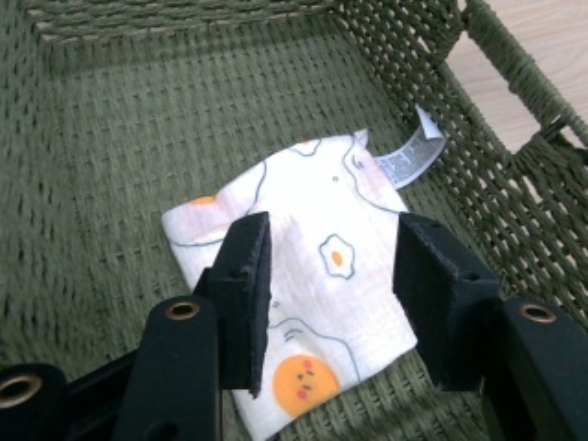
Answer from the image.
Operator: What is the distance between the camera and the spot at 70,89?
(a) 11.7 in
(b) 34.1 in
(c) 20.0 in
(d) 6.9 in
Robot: (a) 11.7 in
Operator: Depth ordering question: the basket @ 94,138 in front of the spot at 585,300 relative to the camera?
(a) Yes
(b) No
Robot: (b) No
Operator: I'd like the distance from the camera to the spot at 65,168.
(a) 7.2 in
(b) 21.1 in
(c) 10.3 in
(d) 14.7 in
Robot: (c) 10.3 in
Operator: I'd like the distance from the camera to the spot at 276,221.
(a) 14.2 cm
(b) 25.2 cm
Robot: (b) 25.2 cm
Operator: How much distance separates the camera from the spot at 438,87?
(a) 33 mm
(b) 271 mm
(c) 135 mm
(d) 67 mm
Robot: (b) 271 mm
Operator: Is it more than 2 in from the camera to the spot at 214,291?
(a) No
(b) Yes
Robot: (b) Yes
